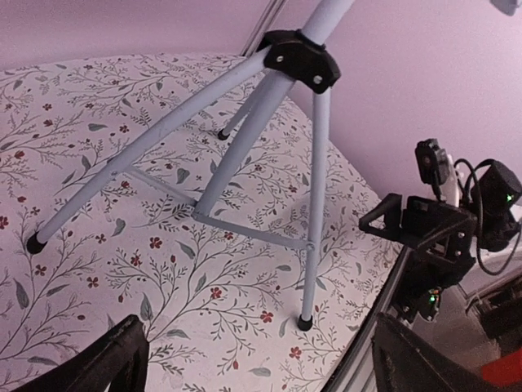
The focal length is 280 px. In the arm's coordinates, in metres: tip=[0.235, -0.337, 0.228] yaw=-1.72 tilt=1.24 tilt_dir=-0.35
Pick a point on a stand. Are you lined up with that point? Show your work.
Stand: at (296, 55)
Where the gripper would land if lowered straight down: (157, 368)
Error right in the picture ≈ 0.003 m
Error up in the picture ≈ 0.160 m
Picture right, in the arm's axes = (cos(yaw), sin(yaw)) = (cos(-1.72), sin(-1.72)) = (-0.149, -0.989)
Picture up, in the arm's axes = (-sin(yaw), cos(yaw)) = (0.989, -0.149)
Move = error right × picture right + error up × picture up = 0.003 × (-0.149, -0.989) + 0.160 × (0.989, -0.149) = (0.158, -0.027) m
New position = tip + move = (0.235, -0.337) + (0.158, -0.027) = (0.393, -0.364) m
Length of the move = √(0.158² + (-0.027)²) = 0.160 m
Lined up (within 0.02 m)? 0.160 ≥ 0.02, so no
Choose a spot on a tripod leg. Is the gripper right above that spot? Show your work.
Tripod leg: at (321, 101)
Where the gripper would land if lowered straight down: (157, 368)
Error right in the picture ≈ 0.038 m
Error up in the picture ≈ 0.156 m
Picture right, in the arm's axes = (cos(yaw), sin(yaw)) = (cos(-1.72), sin(-1.72)) = (-0.149, -0.989)
Picture up, in the arm's axes = (-sin(yaw), cos(yaw)) = (0.989, -0.149)
Move = error right × picture right + error up × picture up = 0.038 × (-0.149, -0.989) + 0.156 × (0.989, -0.149) = (0.149, -0.061) m
New position = tip + move = (0.235, -0.337) + (0.149, -0.061) = (0.384, -0.398) m
Length of the move = √(0.149² + (-0.061)²) = 0.161 m
Lined up (within 0.02 m)? 0.161 ≥ 0.02, so no
